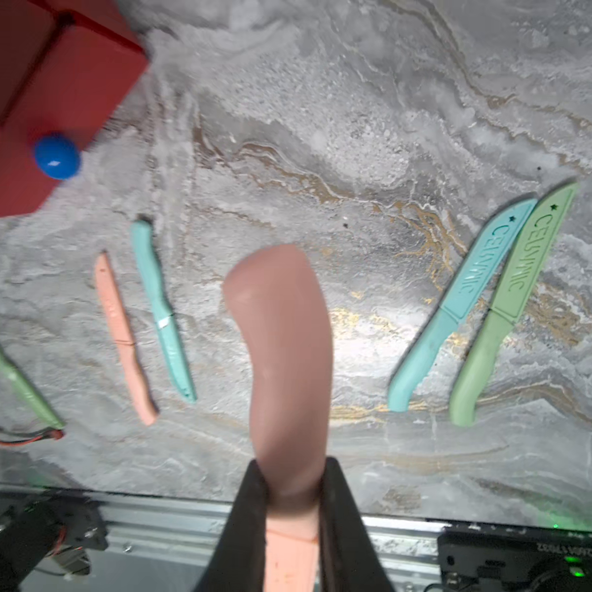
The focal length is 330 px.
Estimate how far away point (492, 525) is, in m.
0.284
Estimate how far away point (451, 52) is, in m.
0.201
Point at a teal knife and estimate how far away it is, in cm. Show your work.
Position in the image: (494, 241)
Edges: (392, 410), (517, 201)
Size in pixels = √((517 - 392)² + (410 - 201)²) = 244 px
Physical size ≈ 16.6 cm
Distance = focal length · physical size / size in pixels = 330 · 16.6 / 244 = 22.5 cm
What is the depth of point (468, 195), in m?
0.220
